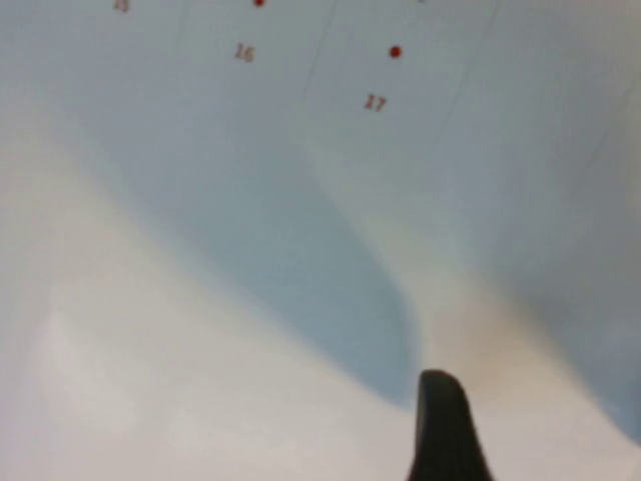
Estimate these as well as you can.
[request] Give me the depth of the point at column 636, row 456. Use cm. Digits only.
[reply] 12.2
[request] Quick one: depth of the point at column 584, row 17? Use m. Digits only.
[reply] 0.104
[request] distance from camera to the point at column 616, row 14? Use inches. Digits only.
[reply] 4.0
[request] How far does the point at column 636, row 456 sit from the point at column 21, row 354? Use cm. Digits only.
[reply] 15.1
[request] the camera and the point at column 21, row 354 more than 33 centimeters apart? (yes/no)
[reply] No
